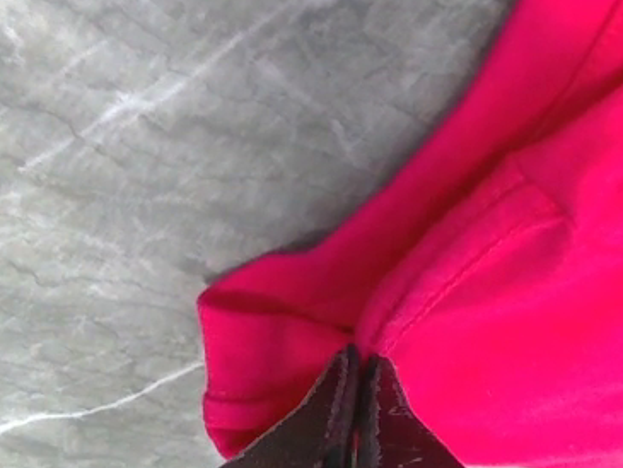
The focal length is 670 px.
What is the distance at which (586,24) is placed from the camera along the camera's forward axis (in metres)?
0.116

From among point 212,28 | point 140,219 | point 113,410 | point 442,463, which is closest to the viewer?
point 442,463

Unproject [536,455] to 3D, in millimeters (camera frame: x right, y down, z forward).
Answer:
(71, 70, 199)

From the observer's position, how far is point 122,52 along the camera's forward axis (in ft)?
0.391

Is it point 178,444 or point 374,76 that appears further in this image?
point 178,444

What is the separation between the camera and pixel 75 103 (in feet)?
0.410

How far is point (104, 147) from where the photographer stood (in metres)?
0.131

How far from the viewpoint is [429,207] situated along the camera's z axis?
141mm

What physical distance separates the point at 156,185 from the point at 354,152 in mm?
39

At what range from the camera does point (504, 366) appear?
0.172m

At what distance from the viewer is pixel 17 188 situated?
0.136 meters

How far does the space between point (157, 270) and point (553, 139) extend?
8.9 cm

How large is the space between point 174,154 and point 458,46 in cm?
5.6

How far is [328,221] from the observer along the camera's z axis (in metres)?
0.145

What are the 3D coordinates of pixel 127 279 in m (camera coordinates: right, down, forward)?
(-0.040, 0.010, 0.153)

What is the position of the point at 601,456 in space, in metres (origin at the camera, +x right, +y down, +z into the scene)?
(0.094, 0.072, 0.203)

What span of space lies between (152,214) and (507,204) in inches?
2.88

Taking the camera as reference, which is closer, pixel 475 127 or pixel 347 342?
pixel 475 127

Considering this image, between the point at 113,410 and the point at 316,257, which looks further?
the point at 113,410

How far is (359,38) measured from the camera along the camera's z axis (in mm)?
118

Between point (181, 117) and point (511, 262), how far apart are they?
7.7cm

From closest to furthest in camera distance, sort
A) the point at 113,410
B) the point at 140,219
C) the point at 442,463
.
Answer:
1. the point at 442,463
2. the point at 140,219
3. the point at 113,410
